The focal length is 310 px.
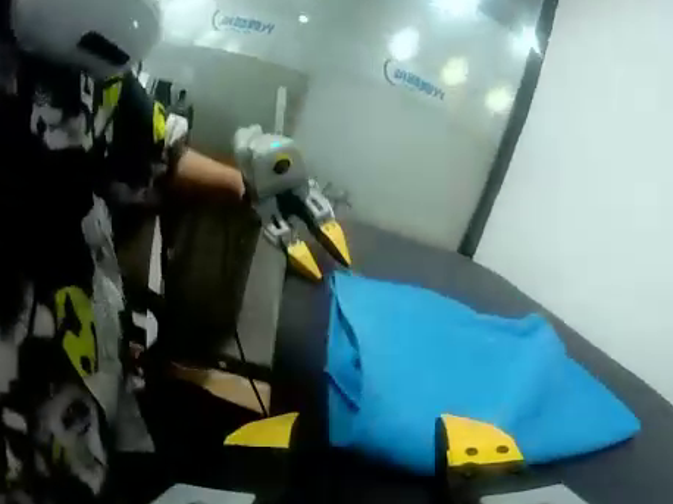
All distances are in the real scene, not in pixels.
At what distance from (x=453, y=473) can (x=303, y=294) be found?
0.807 ft

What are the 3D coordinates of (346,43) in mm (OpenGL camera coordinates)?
(10, 735, -913)

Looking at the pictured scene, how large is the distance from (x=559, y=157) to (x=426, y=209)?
532 millimetres

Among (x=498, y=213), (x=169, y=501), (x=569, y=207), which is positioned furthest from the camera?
(x=498, y=213)

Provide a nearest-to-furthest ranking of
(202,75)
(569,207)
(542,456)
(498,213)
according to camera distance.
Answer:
(542,456), (569,207), (202,75), (498,213)

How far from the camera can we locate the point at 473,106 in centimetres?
101.5

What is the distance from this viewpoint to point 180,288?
1.098m

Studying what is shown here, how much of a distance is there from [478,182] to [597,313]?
0.716 m

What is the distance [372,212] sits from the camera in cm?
112.3

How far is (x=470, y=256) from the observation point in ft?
3.758

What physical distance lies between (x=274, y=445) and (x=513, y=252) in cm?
104.1

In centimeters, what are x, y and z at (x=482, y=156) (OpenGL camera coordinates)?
(56.0, 38.7, -108.2)

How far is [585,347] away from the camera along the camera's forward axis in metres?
0.458

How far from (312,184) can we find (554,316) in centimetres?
68.5

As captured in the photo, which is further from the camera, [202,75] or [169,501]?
[202,75]

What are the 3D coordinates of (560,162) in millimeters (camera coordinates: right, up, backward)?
(703, 308, -777)

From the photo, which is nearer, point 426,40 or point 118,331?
point 118,331

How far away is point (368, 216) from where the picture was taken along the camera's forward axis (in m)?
1.126

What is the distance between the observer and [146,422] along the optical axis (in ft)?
0.845

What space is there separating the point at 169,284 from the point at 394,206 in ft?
2.816

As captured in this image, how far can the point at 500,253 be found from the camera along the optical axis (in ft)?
3.248

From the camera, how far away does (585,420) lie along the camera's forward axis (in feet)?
0.572

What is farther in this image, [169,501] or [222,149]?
[222,149]
